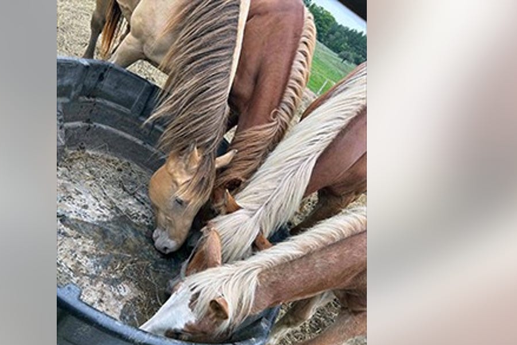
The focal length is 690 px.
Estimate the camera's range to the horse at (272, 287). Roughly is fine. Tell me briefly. Somewhere near 2.9 m.
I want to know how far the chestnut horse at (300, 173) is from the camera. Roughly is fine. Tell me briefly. 3.0 m, roughly.
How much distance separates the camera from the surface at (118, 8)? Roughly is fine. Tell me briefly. Approximately 3.0 m.
